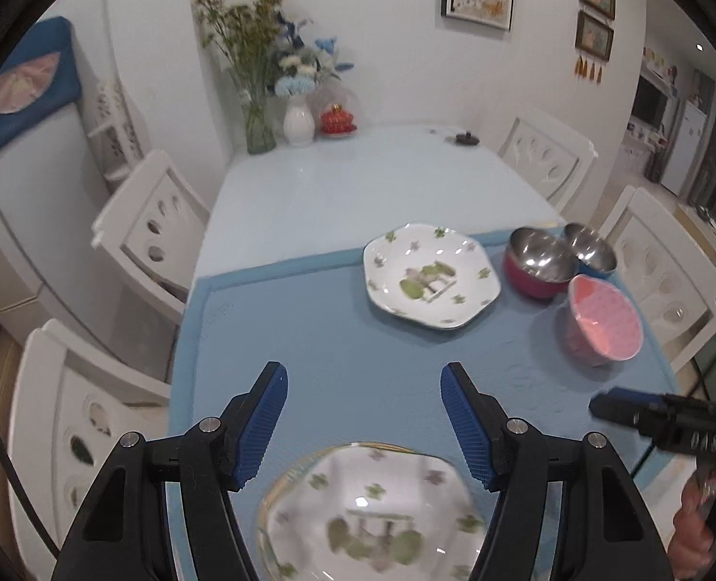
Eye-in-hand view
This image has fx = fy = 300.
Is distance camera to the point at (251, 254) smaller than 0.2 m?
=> No
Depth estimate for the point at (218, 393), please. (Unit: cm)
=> About 30.4 cm.
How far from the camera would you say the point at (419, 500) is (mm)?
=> 209 mm, roughly.
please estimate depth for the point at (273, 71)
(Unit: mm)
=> Around 613 mm.
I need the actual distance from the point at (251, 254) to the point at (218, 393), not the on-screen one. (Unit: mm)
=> They're about 244 mm apart.
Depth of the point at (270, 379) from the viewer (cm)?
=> I'd estimate 10.1 cm.
